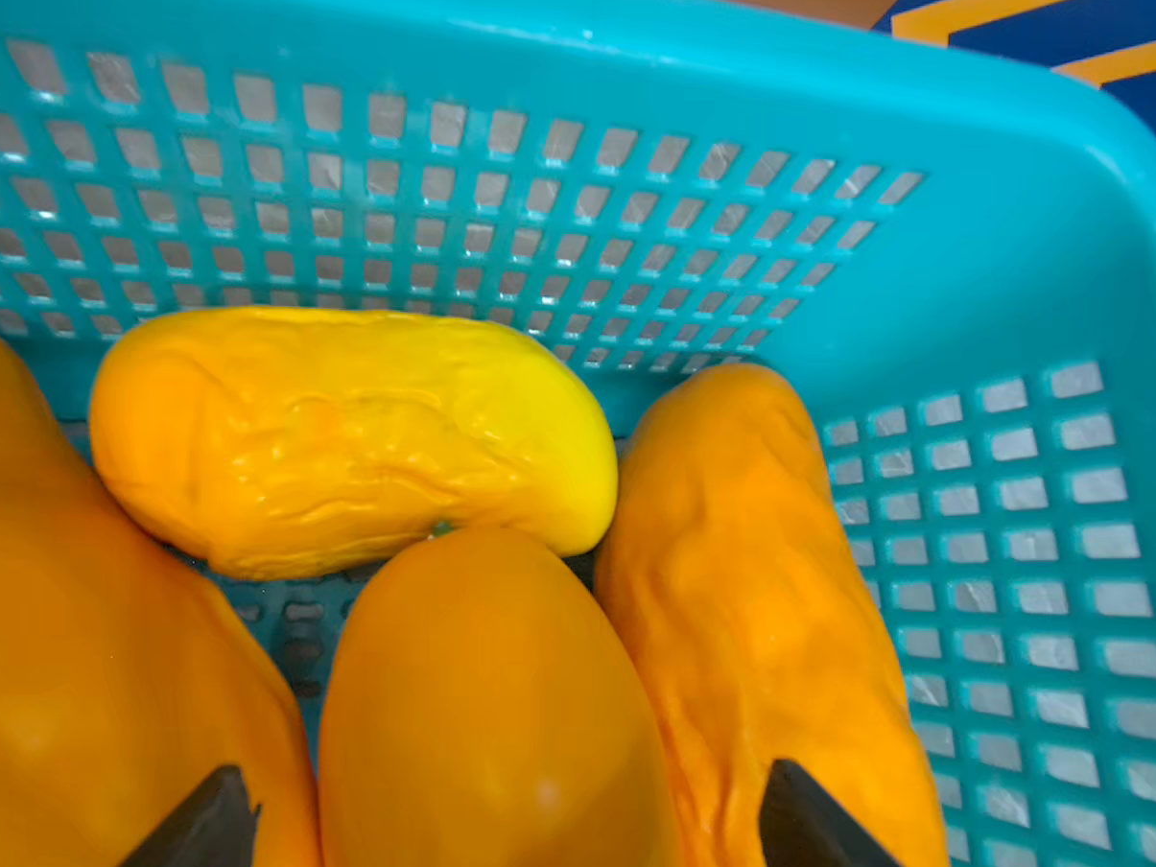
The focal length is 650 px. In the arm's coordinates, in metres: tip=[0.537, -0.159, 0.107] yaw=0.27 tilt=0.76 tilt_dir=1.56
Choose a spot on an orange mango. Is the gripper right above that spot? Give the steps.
Orange mango: at (487, 665)
Where the gripper would land: (505, 789)
Offset right in the picture ≈ -0.002 m
Offset up in the picture ≈ 0.017 m
Picture right, in the arm's axes = (cos(yaw), sin(yaw)) = (cos(0.27), sin(0.27)) = (0.964, 0.267)
Picture up, in the arm's axes = (-sin(yaw), cos(yaw)) = (-0.267, 0.964)
Move = offset right · picture right + offset up · picture up = -0.002 · (0.964, 0.267) + 0.017 · (-0.267, 0.964) = (-0.006, 0.016) m
Target = tip + move = (0.537, -0.159) + (-0.006, 0.016) = (0.531, -0.143) m
Length of the move = √((-0.006)² + 0.016²) = 0.017 m
Lined up (within 0.02 m)? 0.017 < 0.02, so yes
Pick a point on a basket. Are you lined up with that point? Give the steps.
Basket: at (1055, 166)
Where the gripper would land: (505, 789)
Offset right in the picture ≈ 0.105 m
Offset up in the picture ≈ 0.104 m
Picture right, in the arm's axes = (cos(yaw), sin(yaw)) = (cos(0.27), sin(0.27)) = (0.964, 0.267)
Picture up, in the arm's axes = (-sin(yaw), cos(yaw)) = (-0.267, 0.964)
Move = offset right · picture right + offset up · picture up = 0.105 · (0.964, 0.267) + 0.104 · (-0.267, 0.964) = (0.073, 0.128) m
Target = tip + move = (0.537, -0.159) + (0.073, 0.128) = (0.610, -0.031) m
Length of the move = √(0.073² + 0.128²) = 0.147 m
Lined up (within 0.02 m)? 0.147 ≥ 0.02, so no
